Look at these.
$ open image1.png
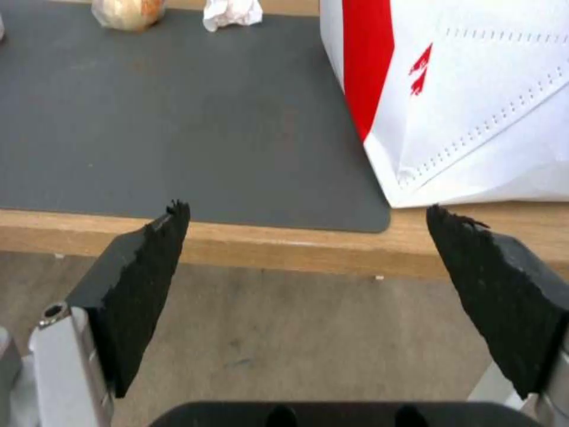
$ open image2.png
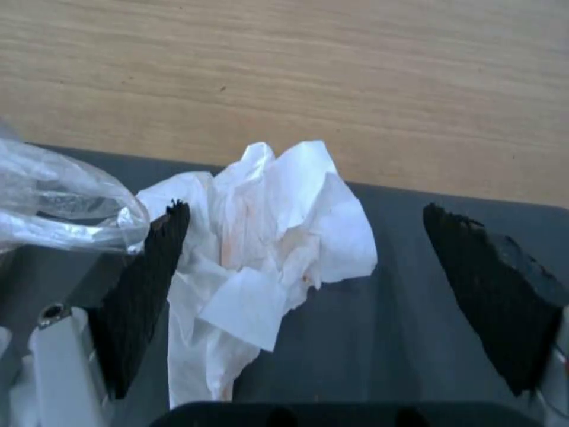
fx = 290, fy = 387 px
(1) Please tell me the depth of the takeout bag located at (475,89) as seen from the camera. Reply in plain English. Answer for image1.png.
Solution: The camera sees the takeout bag located at (475,89) at a depth of 18.7 centimeters.
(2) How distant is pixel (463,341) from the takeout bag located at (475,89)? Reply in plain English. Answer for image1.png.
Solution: Measured in 3D, the distance from the takeout bag located at (475,89) to pixel (463,341) is 108.5 centimeters.
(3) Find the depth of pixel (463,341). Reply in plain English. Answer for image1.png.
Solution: The z-distance from the camera to pixel (463,341) is 104.7 centimeters.
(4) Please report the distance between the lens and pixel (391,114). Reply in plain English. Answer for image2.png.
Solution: The depth of pixel (391,114) is 20.0 centimeters.
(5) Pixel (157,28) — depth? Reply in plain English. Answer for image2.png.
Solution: Pixel (157,28) has a depth from the camera of 20.3 centimeters.
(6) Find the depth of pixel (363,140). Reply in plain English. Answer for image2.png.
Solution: From the lens, pixel (363,140) is about 18.2 centimeters away.
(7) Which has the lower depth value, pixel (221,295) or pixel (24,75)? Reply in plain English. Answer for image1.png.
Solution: Comparing how far pixel (221,295) and pixel (24,75) are from the camera, the nearer is pixel (24,75).
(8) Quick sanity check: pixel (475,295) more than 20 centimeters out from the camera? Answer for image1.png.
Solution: No
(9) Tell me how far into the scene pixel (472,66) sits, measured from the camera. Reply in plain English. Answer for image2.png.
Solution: Relative to the camera, pixel (472,66) sits at a depth of 25.2 centimeters.
